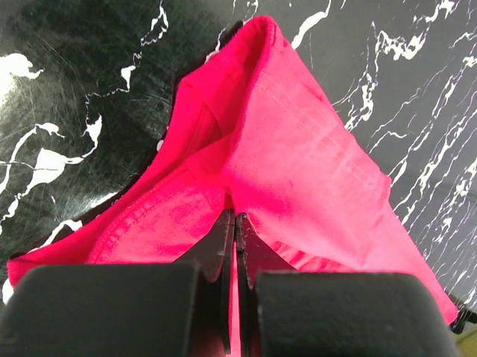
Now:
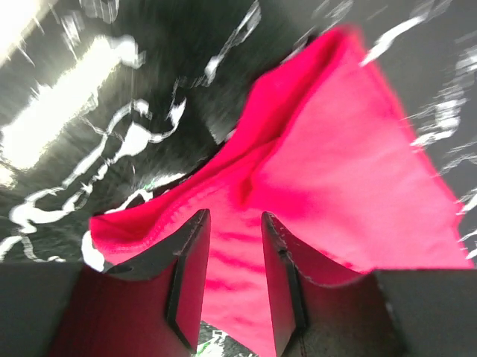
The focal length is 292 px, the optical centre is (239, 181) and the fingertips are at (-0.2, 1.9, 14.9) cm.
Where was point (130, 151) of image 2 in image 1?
[44, 179]
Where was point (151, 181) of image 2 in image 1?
[78, 209]
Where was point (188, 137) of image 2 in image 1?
[112, 153]
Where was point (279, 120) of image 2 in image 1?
[214, 119]
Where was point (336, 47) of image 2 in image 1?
[267, 31]
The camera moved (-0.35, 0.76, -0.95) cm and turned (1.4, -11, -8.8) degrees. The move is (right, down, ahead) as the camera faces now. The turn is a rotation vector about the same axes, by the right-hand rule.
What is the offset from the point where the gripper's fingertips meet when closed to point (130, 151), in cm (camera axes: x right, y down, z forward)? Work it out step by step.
Same point in image 1: (44, 179)
Lens distortion: small
With the camera's turn undone = (44, 179) rotated by (-1.4, 11, 8.8) degrees = (118, 163)
Parallax in x = 118 - 130 = -12 px
Pixels from centre = 118 - 239 = -121 px
Depth = (focal length × move right - pixels from centre × move ahead) / parallax = (292 × (-0.35) - (-121) × (-0.95)) / (-12) = (-102.2 - 114.95) / (-12) = -217.15 / (-12) = 18.1 cm
Right of the camera = (x - centre x) × depth / focal length = (130 - 239) × 18.1 / 292 = -6.8 cm
Down from the camera = (y - centre y) × depth / focal length = (151 - 181) × 18.1 / 292 = -1.9 cm
From the fingertips = (right, down, depth) - fingertips = (-6.8, -1.9, 18.1) - (-0.2, 1.9, 14.9) = (-6.6, -3.8, 3.2) cm
Is that point where the fingertips would close? no
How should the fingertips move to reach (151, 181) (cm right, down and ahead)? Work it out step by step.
Same point in image 1: (78, 209)
Lens distortion: small, but the point shifts too little to triangulate reliably
Estimated depth ≈ 18.3 cm
Right of the camera = (x - centre x) × depth / focal length = (151 - 239) × 18.3 / 292 = -5.5 cm
Down from the camera = (y - centre y) × depth / focal length = (181 - 181) × 18.3 / 292 = 0.0 cm
From the fingertips = (right, down, depth) - fingertips = (-5.5, 0.0, 18.3) - (-0.2, 1.9, 14.9) = (-5.3, -1.9, 3.4) cm
Is that point where the fingertips would close? no
